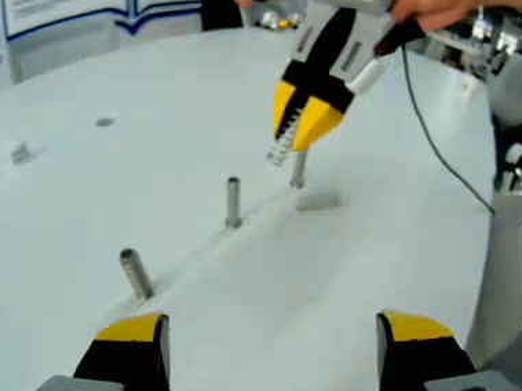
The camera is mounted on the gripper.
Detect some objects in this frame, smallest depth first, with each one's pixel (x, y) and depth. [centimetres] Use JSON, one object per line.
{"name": "metal cylinder", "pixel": [131, 263], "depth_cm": 19.2}
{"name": "metal cylinder", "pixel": [233, 219], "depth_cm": 29.4}
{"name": "metal cylinder", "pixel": [300, 157], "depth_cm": 33.6}

